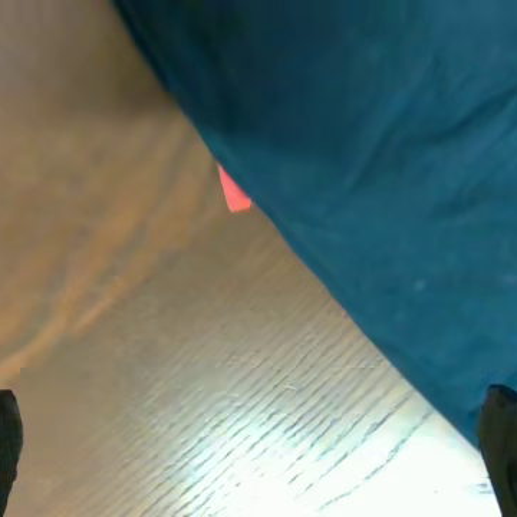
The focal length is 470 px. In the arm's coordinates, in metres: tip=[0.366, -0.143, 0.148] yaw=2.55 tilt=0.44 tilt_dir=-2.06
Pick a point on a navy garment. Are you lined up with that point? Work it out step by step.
Navy garment: at (458, 138)
Going straight down, the gripper lands at: (260, 322)
Error right in the picture: about 0.100 m
Error up in the picture: about 0.096 m
Picture right, in the arm's axes = (cos(yaw), sin(yaw)) = (cos(2.55), sin(2.55)) = (-0.830, 0.558)
Picture up, in the arm's axes = (-sin(yaw), cos(yaw)) = (-0.558, -0.830)
Move = error right * picture right + error up * picture up = 0.100 * (-0.830, 0.558) + 0.096 * (-0.558, -0.830) = (-0.137, -0.024) m
Target = tip + move = (0.366, -0.143) + (-0.137, -0.024) = (0.229, -0.167) m
Distance to move = sqrt((-0.137)^2 + (-0.024)^2) = 0.139 m
Lined up (within 0.02 m)? 0.139 >= 0.02, so no
